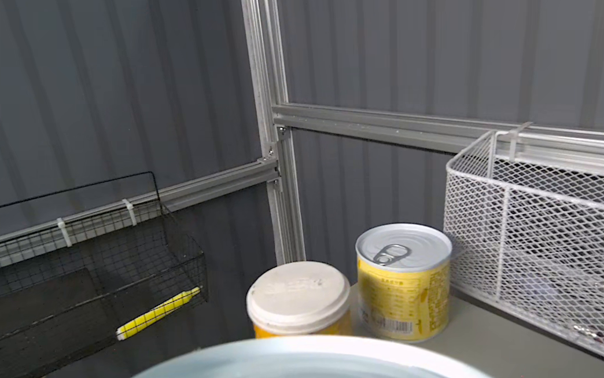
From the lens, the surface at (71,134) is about 54.9 cm away.
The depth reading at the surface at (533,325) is 30.3 cm.
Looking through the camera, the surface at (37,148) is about 52.8 cm away.
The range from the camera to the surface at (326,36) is 58.7 cm.
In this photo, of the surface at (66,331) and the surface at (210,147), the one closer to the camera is the surface at (66,331).
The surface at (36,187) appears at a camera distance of 53.4 cm.
